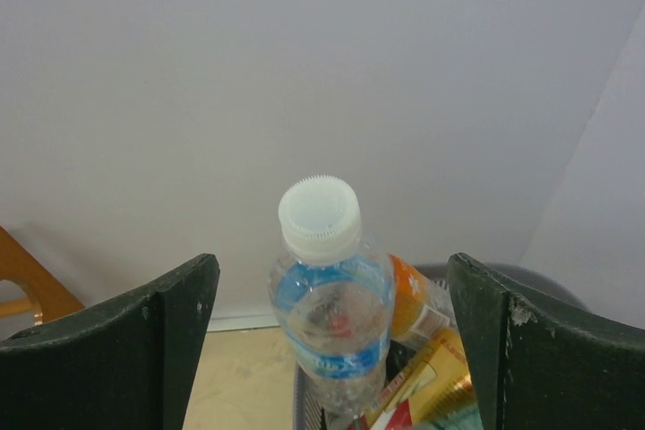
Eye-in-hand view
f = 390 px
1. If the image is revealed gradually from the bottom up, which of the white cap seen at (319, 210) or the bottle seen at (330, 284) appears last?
the white cap
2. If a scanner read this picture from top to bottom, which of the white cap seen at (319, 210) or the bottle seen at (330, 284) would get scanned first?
the white cap
